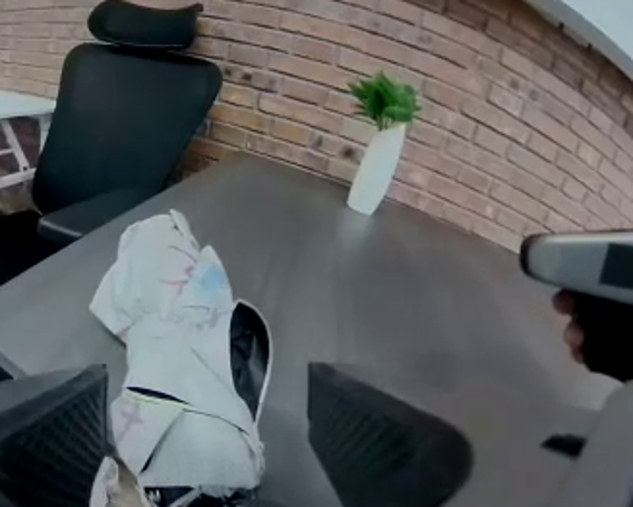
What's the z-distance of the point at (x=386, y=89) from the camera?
54.5cm

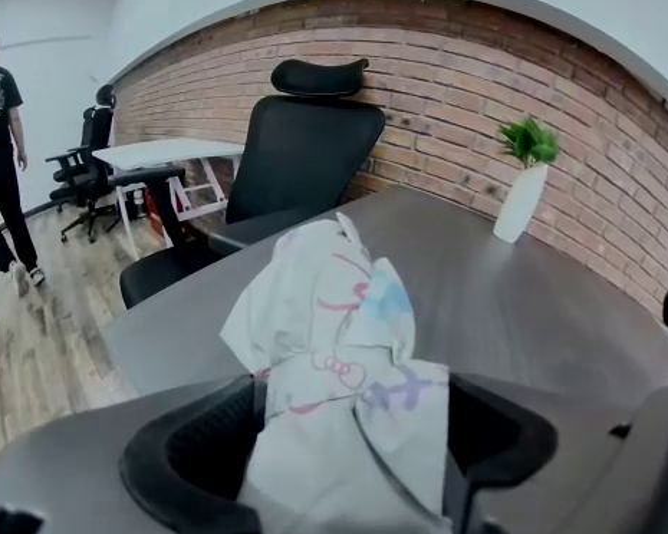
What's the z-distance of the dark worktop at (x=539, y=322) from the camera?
19.5cm

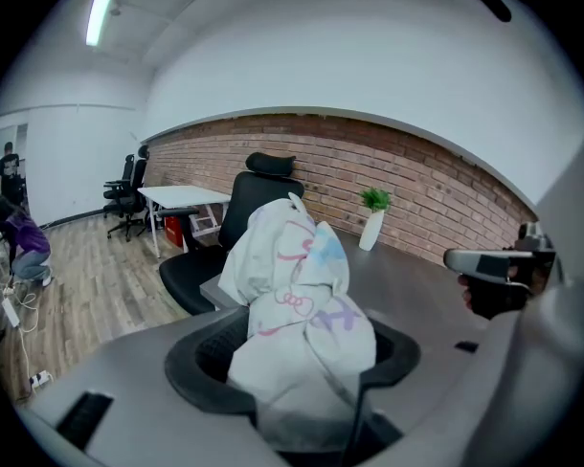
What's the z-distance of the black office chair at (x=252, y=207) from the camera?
90.9cm

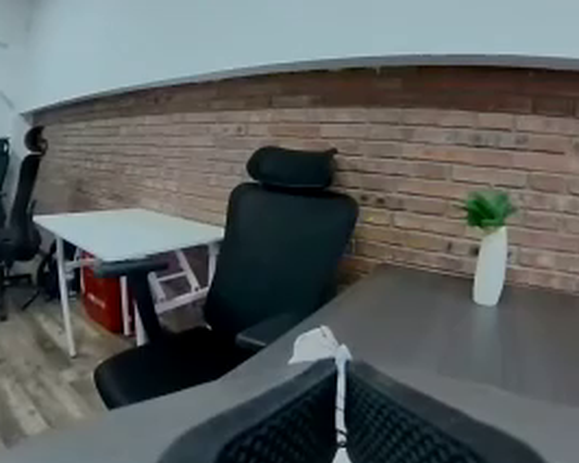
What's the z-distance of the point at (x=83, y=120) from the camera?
229.3cm

